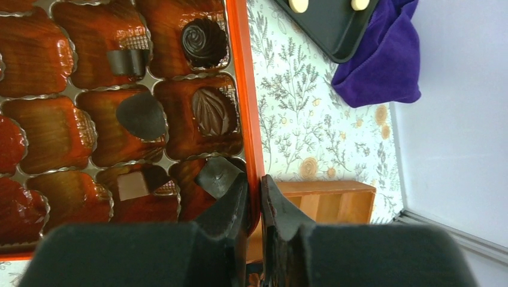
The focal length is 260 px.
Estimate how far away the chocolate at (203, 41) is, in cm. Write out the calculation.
Physical size ≈ 2.8 cm
Endpoints: (203, 18), (203, 67)
Size in the image = 67 - 18 = 49 px
Depth = focal length * physical size / size in the image = 260 * 2.8 / 49 = 14.9 cm
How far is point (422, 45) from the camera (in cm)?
45.2
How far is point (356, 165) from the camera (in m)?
0.491
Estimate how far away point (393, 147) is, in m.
0.550
